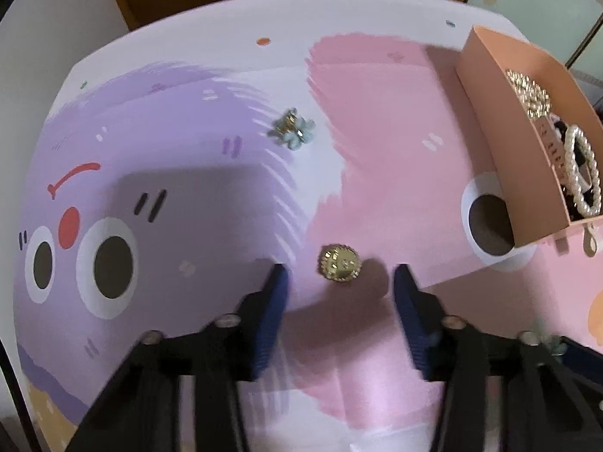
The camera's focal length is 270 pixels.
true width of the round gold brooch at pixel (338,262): 2 cm
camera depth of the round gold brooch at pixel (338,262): 13 cm
